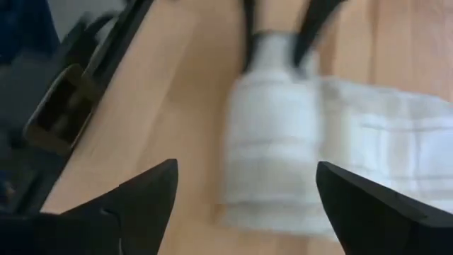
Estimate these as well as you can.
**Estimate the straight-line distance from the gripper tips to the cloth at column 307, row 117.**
The cloth at column 307, row 117 is 3.4 in away.

